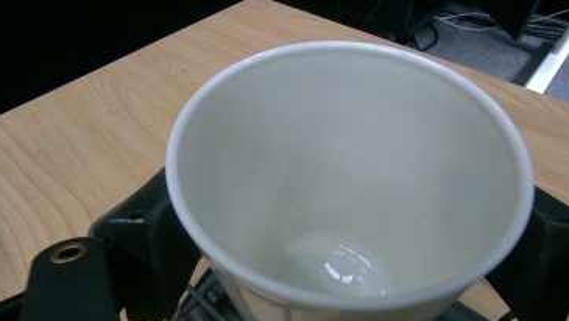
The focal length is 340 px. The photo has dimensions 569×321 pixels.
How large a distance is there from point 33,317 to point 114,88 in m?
0.340

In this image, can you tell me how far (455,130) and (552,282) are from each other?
3.8 cm

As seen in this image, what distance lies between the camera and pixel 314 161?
116mm

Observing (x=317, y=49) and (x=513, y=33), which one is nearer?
(x=317, y=49)

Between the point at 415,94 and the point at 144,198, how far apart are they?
7.0 cm

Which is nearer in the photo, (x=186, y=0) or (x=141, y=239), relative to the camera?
(x=141, y=239)

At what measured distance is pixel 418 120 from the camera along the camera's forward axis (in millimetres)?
90

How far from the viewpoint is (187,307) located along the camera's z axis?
0.169 m

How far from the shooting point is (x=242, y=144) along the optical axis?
94 mm

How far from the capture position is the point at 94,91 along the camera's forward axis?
34.4cm

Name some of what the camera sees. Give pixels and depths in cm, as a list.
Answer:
- white cup [348,186]: 12.3 cm

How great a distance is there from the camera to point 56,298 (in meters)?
0.053

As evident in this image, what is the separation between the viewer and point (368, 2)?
138.9 centimetres

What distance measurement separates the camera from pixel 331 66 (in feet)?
0.299

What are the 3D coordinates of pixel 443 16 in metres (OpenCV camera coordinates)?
(0.804, -0.728, 1.678)

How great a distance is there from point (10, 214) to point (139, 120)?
11.7 centimetres

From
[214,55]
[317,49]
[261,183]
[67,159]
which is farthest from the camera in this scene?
[214,55]

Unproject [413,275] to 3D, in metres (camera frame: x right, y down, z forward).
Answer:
(0.041, 0.037, 0.106)
